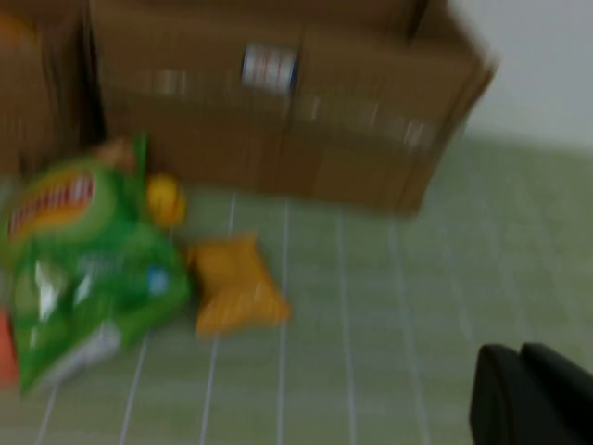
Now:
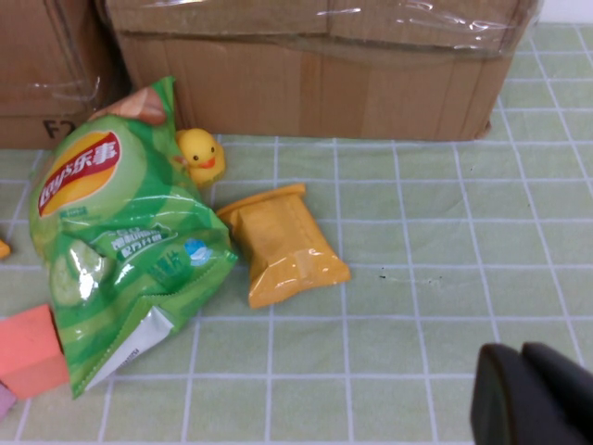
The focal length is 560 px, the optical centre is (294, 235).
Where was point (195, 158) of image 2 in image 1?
[159, 201]
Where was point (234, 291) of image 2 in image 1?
[184, 320]
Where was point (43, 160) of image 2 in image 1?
[14, 186]
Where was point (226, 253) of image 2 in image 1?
[179, 285]
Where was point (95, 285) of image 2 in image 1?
[56, 300]
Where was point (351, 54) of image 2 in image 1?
[310, 126]
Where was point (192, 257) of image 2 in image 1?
[148, 285]
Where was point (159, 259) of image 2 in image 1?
[118, 284]
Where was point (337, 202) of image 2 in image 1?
[285, 253]
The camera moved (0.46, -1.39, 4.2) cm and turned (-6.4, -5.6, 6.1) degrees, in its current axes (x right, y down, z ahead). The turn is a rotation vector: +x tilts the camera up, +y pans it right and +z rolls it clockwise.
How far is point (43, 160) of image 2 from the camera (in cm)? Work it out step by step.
Match in image 1: (14, 186)
Lens distortion: small
Without the rotation = (14, 186) rotated by (6.4, 5.6, -6.1) degrees = (70, 152)
Disparity in x = 70 - 43 = 27 px
Pixels from centre = 70 - 294 = -224 px
Depth = (focal length * move right - pixels from centre * move ahead) / disparity = (560 * 0.46 - (-224) * 4.2) / 27 = (257.6 - (-940.8)) / 27 = 1198.4 / 27 = 44.4 cm
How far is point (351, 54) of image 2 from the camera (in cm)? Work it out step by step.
Match in image 1: (310, 126)
Lens distortion: small
Without the rotation = (310, 126) rotated by (6.4, 5.6, -6.1) degrees = (351, 54)
Disparity in x = 351 - 351 = 0 px, too small to triangulate
Depth: about 39.1 cm
